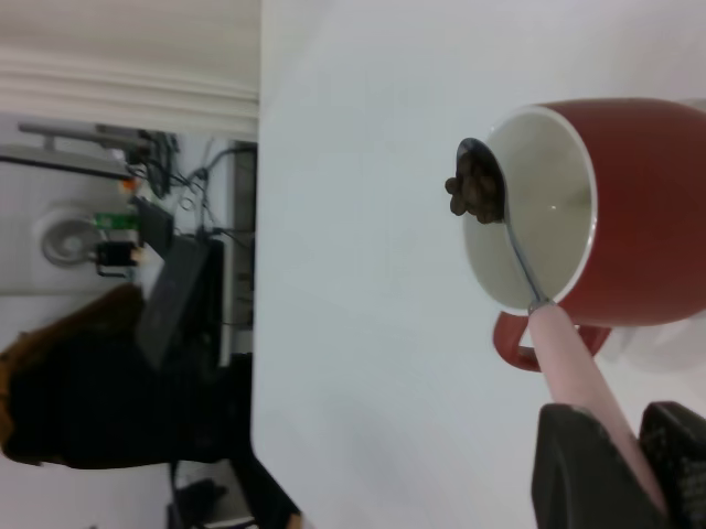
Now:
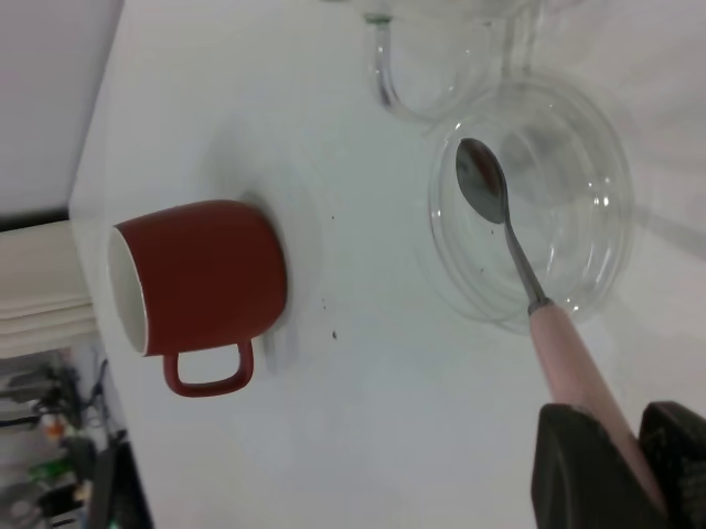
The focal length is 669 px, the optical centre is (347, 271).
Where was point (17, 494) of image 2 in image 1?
[72, 229]
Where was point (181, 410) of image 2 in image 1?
[367, 287]
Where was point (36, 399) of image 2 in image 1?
[122, 151]
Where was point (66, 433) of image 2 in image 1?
[141, 193]
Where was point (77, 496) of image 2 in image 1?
[134, 256]
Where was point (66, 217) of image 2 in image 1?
out of view
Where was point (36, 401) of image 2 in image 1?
[123, 154]
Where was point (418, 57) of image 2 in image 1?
out of view
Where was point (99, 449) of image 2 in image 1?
[181, 229]
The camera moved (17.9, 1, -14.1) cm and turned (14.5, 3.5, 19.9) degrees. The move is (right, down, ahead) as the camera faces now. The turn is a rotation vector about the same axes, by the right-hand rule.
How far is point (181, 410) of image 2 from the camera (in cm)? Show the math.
Match in image 1: (367, 287)
Lens distortion: small
With the camera's turn undone = (367, 287) rotated by (-14.5, -3.5, -19.9) degrees = (361, 457)
Disparity in x = 361 − 181 = 180 px
Pixels from centre = 361 − 347 = 14 px
Depth = (focal length × move right − pixels from centre × move ahead) ÷ disparity = (669 × 17.9 − 14 × (-14.1)) ÷ 180 = (11975.1 − (-197.4)) ÷ 180 = 12172.5 ÷ 180 = 67.6 cm
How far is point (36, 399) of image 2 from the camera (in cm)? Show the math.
Match in image 1: (122, 151)
Lens distortion: small
With the camera's turn undone = (122, 151) rotated by (-14.5, -3.5, -19.9) degrees = (77, 411)
Disparity in x = 77 − 36 = 41 px
Pixels from centre = 77 − 347 = -270 px
Depth = (focal length × move right − pixels from centre × move ahead) ÷ disparity = (669 × 17.9 − (-270) × (-14.1)) ÷ 41 = (11975.1 − 3807) ÷ 41 = 8168.1 ÷ 41 = 199.2 cm
